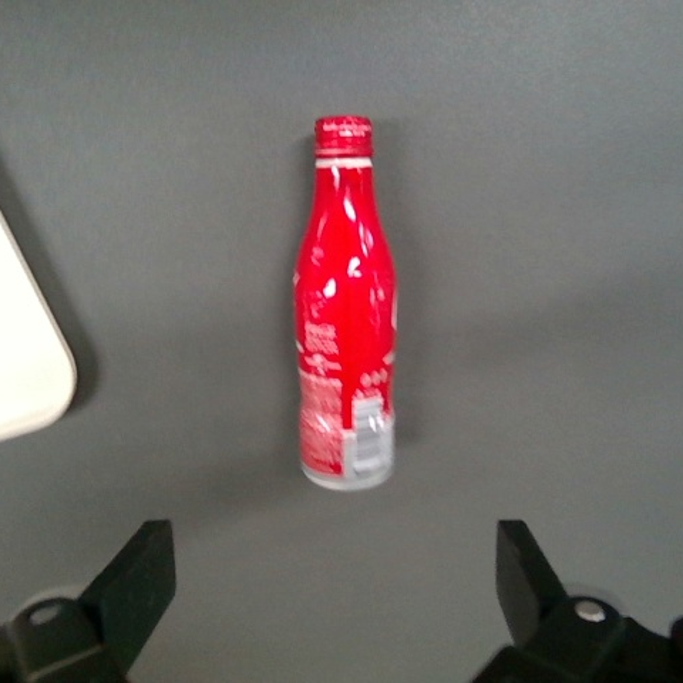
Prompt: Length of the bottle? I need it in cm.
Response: 18.7

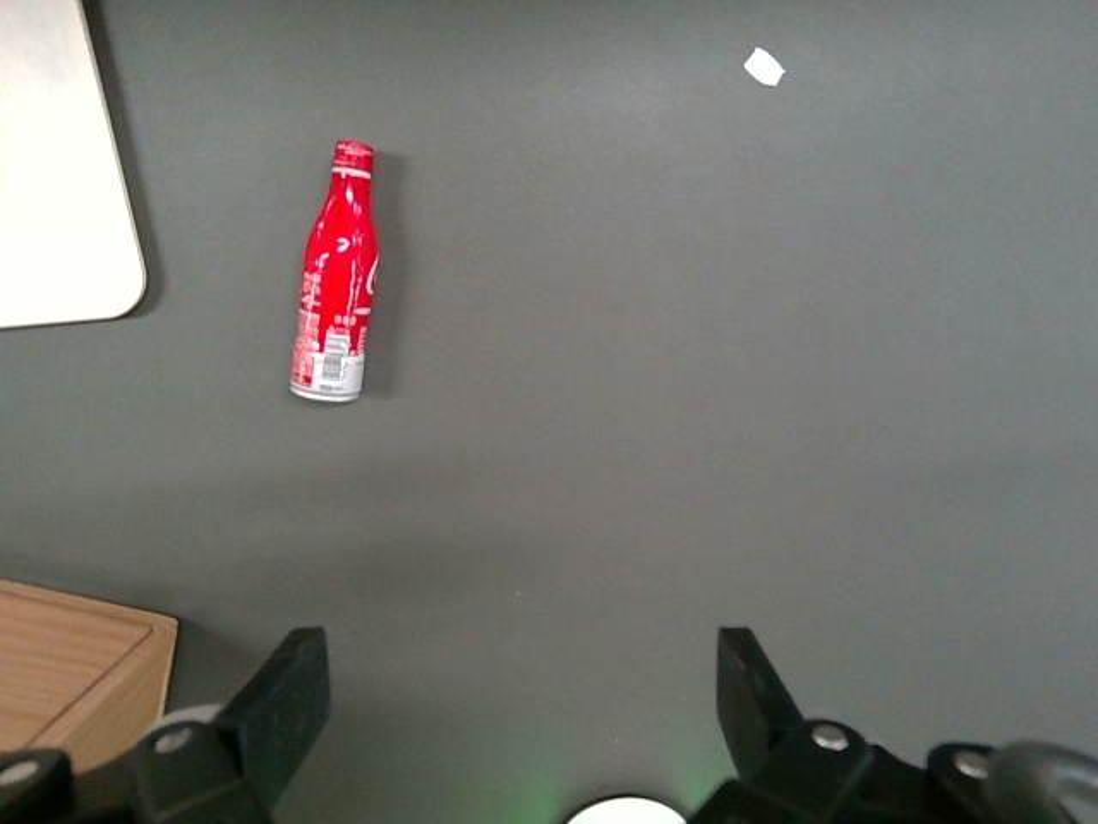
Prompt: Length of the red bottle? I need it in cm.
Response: 18.7

